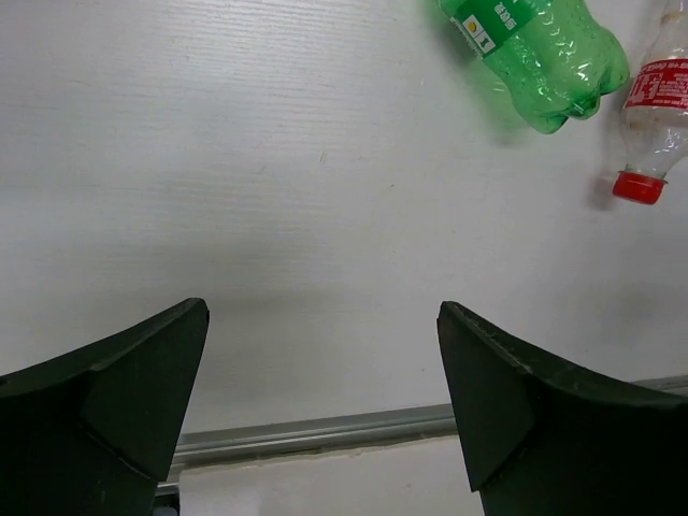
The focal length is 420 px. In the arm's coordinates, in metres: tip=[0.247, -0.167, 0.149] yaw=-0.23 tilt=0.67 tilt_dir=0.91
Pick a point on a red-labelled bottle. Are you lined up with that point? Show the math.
Red-labelled bottle: pixel (656, 110)
Spot straight below the gripper: (263, 230)
Gap right in the image ≈ 0.264 m
Gap up in the image ≈ 0.078 m
Image right, in the arm's axes = (cos(yaw), sin(yaw)) = (cos(-0.23), sin(-0.23)) = (0.974, -0.228)
Image up, in the arm's axes = (-sin(yaw), cos(yaw)) = (0.228, 0.974)
Move = gap right * image right + gap up * image up = 0.264 * (0.974, -0.228) + 0.078 * (0.228, 0.974) = (0.275, 0.016) m
Goal = tip + move = (0.247, -0.167) + (0.275, 0.016) = (0.522, -0.151) m
Distance to move = sqrt(0.275^2 + 0.016^2) = 0.275 m
Lined up (within 0.02 m)? 0.275 >= 0.02, so no
